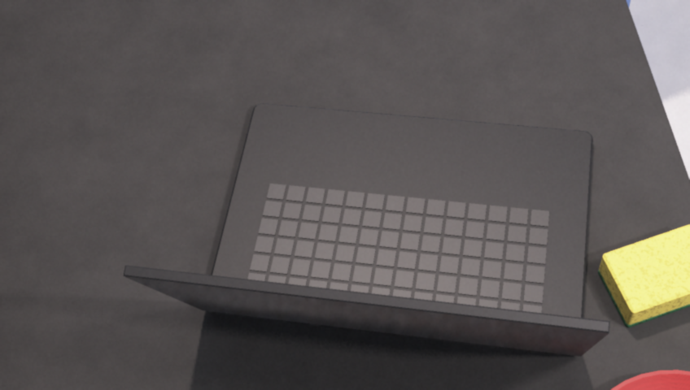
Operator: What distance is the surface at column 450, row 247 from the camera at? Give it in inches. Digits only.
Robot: 35.8
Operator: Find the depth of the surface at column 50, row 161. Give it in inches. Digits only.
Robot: 39.9
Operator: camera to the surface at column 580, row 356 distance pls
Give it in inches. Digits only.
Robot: 33.5
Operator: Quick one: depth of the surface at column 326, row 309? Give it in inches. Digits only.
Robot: 29.6
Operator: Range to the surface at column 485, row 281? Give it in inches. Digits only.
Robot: 35.0
